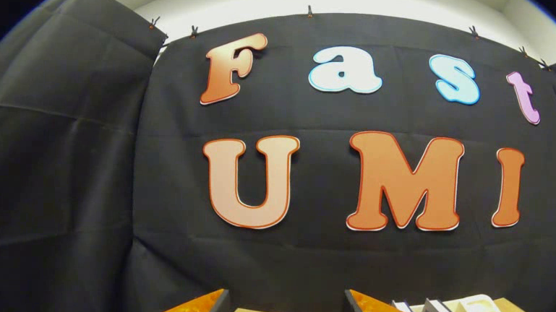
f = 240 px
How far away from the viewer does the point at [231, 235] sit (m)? Approximately 0.688 m.
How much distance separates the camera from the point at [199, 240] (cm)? Approximately 70.7 cm.
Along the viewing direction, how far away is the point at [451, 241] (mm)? Approximately 500 mm.
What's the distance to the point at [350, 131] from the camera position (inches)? Approximately 25.3 in.
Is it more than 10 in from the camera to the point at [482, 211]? Yes.
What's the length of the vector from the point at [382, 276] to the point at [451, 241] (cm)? Approximately 25.0 cm.
